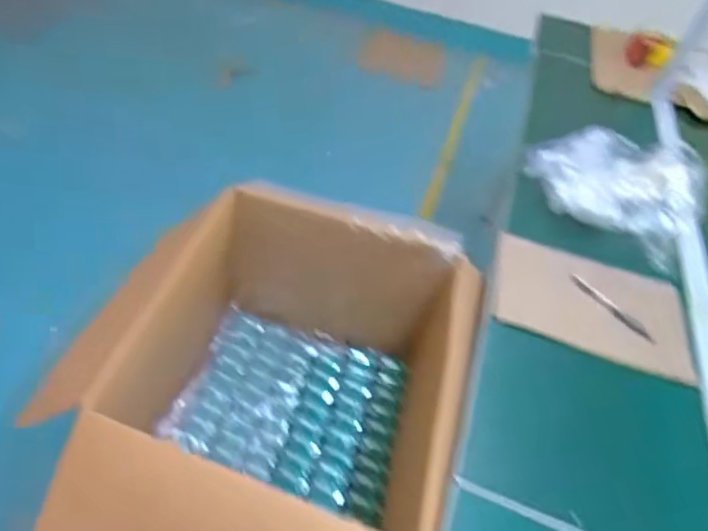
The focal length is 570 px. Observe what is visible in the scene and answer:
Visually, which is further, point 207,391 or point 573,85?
point 573,85

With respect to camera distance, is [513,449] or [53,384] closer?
[513,449]

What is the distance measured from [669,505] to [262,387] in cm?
61.8

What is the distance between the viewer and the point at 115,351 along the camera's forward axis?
1.203m

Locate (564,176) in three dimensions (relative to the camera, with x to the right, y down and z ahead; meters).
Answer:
(0.358, -0.156, 1.081)

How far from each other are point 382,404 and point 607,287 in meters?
0.408

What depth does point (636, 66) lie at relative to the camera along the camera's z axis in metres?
1.624

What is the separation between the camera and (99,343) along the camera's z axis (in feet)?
3.821

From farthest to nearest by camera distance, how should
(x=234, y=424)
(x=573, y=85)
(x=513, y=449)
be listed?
(x=573, y=85) → (x=234, y=424) → (x=513, y=449)

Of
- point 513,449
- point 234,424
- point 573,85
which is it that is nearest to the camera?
point 513,449

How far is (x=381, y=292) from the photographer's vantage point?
41.94 inches

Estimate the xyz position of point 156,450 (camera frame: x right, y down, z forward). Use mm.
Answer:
(-219, 204, 597)

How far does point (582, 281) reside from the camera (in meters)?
0.951

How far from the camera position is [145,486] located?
573 mm

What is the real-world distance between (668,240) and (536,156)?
258 millimetres

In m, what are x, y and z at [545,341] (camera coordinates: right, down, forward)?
(0.260, 0.107, 0.862)

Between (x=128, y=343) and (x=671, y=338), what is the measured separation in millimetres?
997

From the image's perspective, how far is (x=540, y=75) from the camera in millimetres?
1639

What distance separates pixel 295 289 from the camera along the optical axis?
1.094 metres

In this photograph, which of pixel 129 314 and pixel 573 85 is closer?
pixel 129 314

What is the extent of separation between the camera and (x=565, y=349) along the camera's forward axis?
86.3 cm

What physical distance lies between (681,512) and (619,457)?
8.8 cm

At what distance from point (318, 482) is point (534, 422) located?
33.7 centimetres
